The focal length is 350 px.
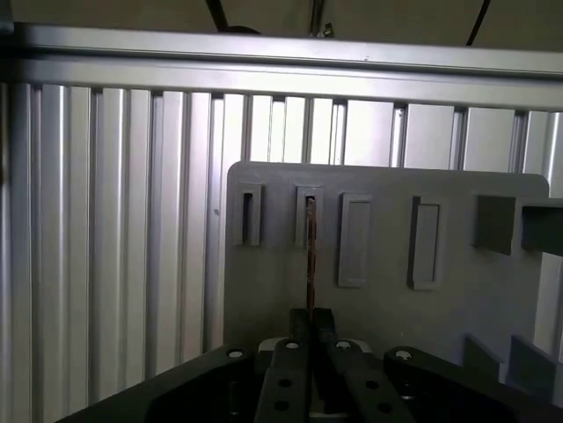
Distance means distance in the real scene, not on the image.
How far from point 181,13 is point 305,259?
1.10m

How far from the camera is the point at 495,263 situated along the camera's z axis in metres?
0.23

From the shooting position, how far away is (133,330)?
0.24m

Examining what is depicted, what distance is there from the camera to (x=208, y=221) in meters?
0.23

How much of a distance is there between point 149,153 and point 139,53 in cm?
6.5

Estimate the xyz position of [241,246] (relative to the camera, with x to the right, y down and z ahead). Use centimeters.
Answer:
(-2.6, 2.0, 22.4)

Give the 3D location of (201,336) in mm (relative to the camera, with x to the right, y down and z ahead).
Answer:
(-56, 83, 238)

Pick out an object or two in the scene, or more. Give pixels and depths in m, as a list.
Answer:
- grey holder plate (388,307): 0.227 m
- ribbed metal table (106,221): 0.233 m

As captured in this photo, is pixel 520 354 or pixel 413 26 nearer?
pixel 520 354

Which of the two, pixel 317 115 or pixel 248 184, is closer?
pixel 248 184

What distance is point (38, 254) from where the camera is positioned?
0.773 ft

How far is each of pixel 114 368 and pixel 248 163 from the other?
17.1 cm

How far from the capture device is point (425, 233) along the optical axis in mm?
216

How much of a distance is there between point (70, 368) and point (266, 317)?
0.14 metres

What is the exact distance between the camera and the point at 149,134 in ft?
0.75

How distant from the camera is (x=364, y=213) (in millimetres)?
214

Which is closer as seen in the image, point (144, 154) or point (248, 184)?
point (248, 184)

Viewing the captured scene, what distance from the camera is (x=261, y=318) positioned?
22.9 centimetres
